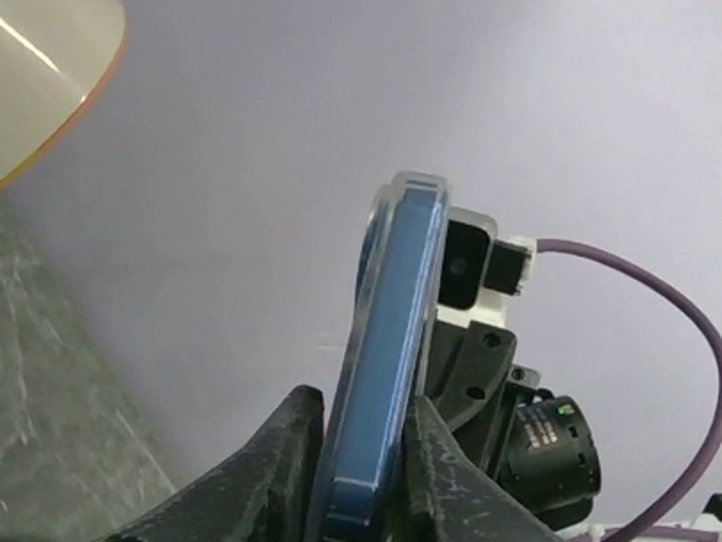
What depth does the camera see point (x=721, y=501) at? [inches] 20.0 inches.
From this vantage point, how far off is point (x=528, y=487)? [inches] 14.4 inches.
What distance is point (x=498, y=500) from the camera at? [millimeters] 90 millimeters.
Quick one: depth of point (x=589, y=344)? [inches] 32.0 inches.
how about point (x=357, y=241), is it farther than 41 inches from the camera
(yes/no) No.
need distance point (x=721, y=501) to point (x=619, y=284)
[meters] 0.335 meters.
